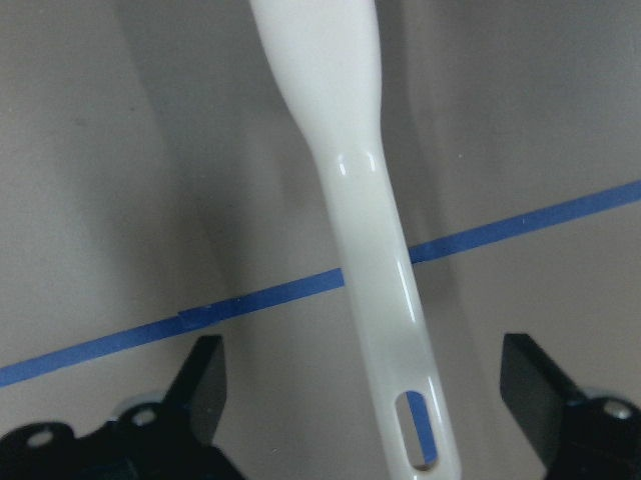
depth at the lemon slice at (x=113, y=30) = no lemon slice in this image
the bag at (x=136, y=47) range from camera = bag not found
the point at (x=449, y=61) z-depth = 20.4 centimeters
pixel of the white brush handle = (x=371, y=200)
